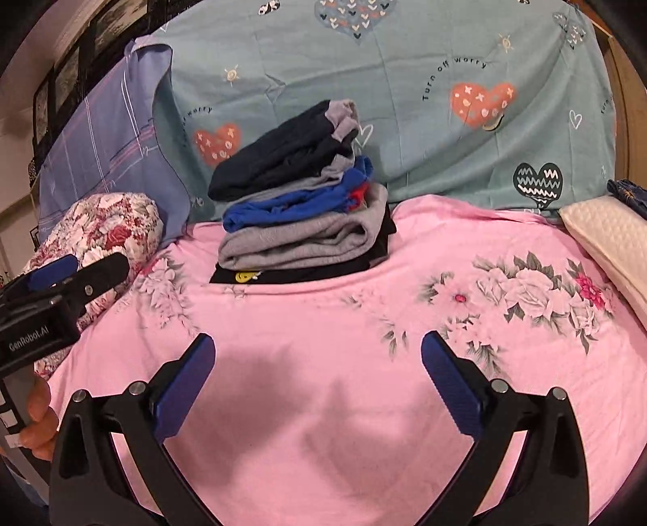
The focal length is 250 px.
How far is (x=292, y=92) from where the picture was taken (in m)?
0.413

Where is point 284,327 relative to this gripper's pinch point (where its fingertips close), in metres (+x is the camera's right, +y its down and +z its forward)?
(-0.045, 0.042, 0.172)

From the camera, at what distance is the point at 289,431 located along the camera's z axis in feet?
0.610

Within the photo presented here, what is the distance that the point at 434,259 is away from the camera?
34.8 centimetres

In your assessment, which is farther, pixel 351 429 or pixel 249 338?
pixel 249 338

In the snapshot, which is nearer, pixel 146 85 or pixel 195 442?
pixel 195 442

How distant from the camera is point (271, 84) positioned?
0.408 meters

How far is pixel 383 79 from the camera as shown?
37.0 centimetres

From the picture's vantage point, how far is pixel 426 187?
451mm

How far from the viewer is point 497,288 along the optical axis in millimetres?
275

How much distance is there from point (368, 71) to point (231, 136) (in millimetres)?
328

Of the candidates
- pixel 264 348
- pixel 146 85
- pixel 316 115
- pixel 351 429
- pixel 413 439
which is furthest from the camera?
pixel 146 85

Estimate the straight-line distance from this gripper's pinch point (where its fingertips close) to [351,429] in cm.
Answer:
12.1

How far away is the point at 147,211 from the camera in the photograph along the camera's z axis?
514 millimetres

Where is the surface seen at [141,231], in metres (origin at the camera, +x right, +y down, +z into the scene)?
(-0.440, -0.079, 0.496)

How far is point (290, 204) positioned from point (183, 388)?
0.291 meters

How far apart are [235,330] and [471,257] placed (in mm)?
359

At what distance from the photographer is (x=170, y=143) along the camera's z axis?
0.527 meters

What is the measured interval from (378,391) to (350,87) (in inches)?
19.47

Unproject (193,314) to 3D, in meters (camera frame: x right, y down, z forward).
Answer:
(-0.197, 0.078, 0.347)

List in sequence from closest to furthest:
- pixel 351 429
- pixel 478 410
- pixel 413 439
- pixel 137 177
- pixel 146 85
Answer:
pixel 478 410
pixel 413 439
pixel 351 429
pixel 146 85
pixel 137 177

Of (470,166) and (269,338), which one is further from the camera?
(470,166)

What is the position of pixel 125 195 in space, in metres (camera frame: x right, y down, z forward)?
(-0.517, -0.182, 0.494)

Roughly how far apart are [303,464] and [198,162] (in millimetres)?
685

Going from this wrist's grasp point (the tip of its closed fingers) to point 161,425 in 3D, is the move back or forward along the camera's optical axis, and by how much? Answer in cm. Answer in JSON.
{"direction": "back", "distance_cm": 7.5}

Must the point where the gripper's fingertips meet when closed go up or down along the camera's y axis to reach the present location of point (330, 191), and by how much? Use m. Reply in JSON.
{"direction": "up", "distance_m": 0.129}

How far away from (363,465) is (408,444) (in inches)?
1.58
